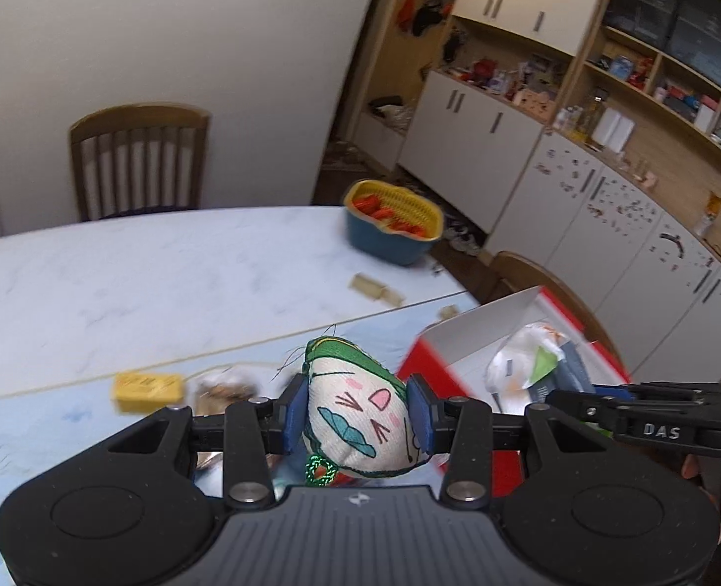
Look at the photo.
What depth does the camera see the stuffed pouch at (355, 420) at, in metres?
Estimated at 0.128 metres.
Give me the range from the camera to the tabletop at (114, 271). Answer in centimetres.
The tabletop at (114, 271) sits about 43.7 centimetres away.
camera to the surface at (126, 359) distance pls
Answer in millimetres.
355 millimetres, roughly.
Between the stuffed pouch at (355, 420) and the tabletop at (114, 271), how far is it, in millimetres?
Best guess: 468 millimetres.
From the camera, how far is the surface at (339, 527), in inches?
It's roughly 2.0 inches from the lens.
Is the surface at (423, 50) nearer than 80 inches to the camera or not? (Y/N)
N
